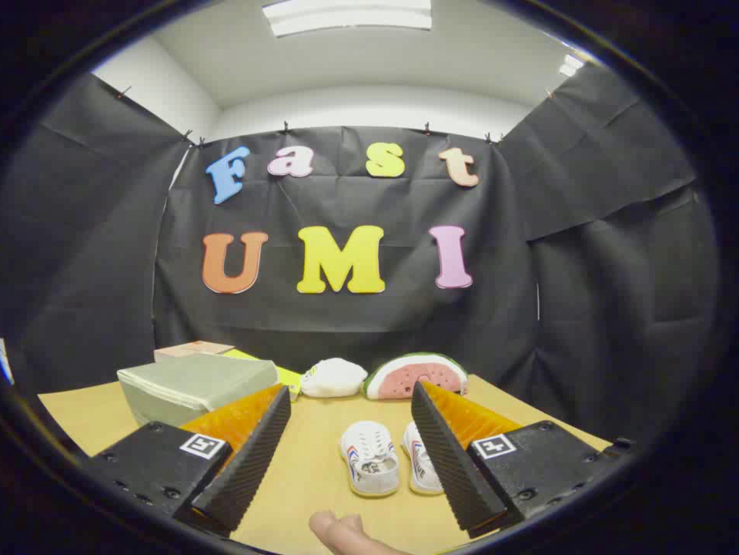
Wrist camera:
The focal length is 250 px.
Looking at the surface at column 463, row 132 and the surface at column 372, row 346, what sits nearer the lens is the surface at column 372, row 346.
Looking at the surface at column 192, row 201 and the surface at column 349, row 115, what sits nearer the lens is the surface at column 192, row 201.
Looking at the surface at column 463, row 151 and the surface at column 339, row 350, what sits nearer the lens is the surface at column 339, row 350.
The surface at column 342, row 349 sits 89 centimeters from the camera.
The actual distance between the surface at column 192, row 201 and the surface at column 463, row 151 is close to 140 centimeters.
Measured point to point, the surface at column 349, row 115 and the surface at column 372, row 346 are 139 centimeters apart.
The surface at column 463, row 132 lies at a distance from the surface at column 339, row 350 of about 147 centimeters.
